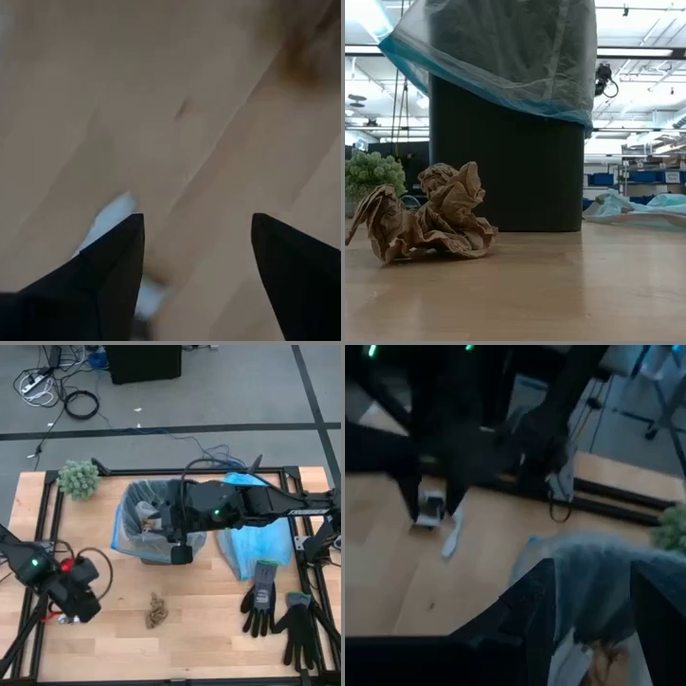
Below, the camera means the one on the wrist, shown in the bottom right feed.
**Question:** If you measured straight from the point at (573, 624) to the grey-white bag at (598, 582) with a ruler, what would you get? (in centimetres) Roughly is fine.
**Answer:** around 5 centimetres

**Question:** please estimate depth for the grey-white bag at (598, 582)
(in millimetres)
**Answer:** around 222 millimetres

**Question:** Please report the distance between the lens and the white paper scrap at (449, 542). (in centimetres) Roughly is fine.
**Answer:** around 53 centimetres

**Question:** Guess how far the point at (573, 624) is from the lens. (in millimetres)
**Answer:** around 250 millimetres

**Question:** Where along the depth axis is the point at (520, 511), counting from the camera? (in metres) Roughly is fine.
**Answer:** around 0.60 metres

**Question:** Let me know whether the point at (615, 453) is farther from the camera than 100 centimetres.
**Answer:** yes

